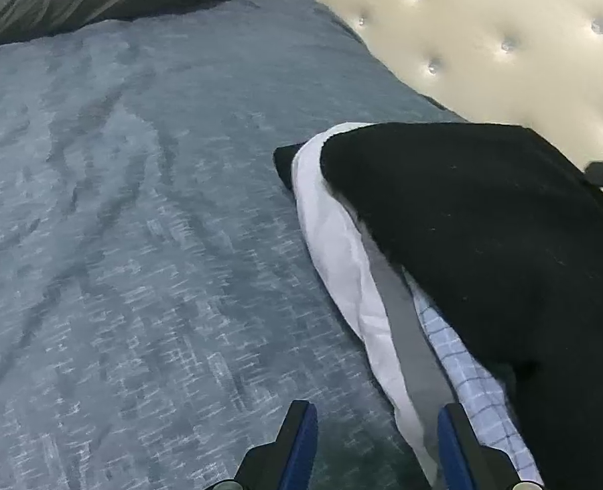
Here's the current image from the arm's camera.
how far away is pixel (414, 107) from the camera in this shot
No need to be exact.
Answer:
23 inches
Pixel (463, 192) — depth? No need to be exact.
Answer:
9 inches
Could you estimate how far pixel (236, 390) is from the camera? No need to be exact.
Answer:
11 inches
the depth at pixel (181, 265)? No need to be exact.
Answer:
13 inches
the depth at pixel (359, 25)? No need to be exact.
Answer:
28 inches
